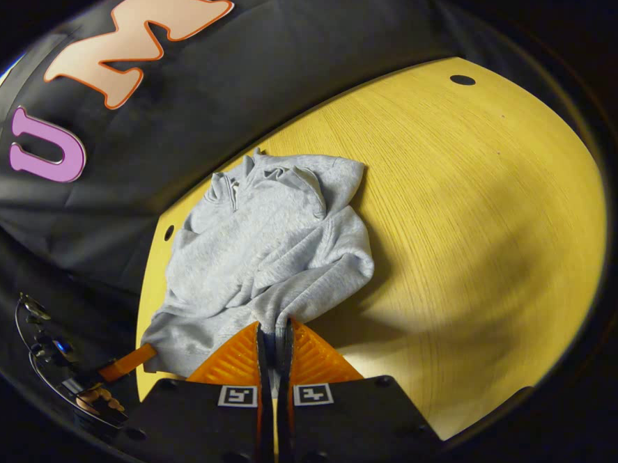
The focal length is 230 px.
[INFO] distance camera to the table @ (455, 219): 209 mm
[INFO] far object the spot at (310, 111) vs the sweatshirt @ (260, 248): the spot at (310, 111)
[INFO] depth reading for the spot at (265, 65): 318 mm
[INFO] less depth (the spot at (152, 193) vs the spot at (442, 117)): the spot at (442, 117)
